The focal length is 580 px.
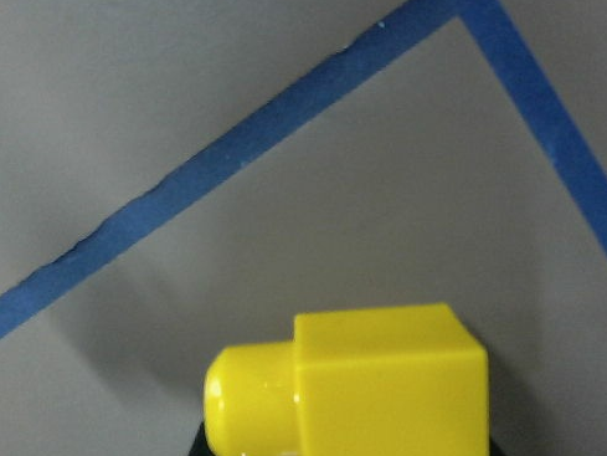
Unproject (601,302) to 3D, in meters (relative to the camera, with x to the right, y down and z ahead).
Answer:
(0.082, 0.021, 0.160)

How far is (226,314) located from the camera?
6.44 inches

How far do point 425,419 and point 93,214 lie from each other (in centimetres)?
10.2

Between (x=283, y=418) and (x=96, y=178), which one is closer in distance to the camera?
(x=283, y=418)

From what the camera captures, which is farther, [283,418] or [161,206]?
[161,206]

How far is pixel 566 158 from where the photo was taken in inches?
6.03

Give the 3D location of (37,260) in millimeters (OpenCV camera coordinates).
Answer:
(-75, 9, 162)

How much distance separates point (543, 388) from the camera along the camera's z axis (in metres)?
0.16

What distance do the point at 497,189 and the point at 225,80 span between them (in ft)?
0.26

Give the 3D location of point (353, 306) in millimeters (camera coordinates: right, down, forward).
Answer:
(14, 22, 162)

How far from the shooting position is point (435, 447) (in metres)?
0.12

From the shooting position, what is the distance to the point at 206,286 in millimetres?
162

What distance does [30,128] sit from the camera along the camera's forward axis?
156 millimetres

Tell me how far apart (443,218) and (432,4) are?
2.18 inches

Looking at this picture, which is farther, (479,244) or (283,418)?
(479,244)

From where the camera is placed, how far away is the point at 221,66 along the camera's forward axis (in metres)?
0.15

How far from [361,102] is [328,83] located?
1.0 cm

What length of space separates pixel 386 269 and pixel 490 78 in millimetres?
57

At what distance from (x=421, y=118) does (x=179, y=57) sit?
6.6 centimetres

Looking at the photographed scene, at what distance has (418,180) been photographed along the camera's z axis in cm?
15.6

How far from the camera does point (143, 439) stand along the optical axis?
0.558 ft
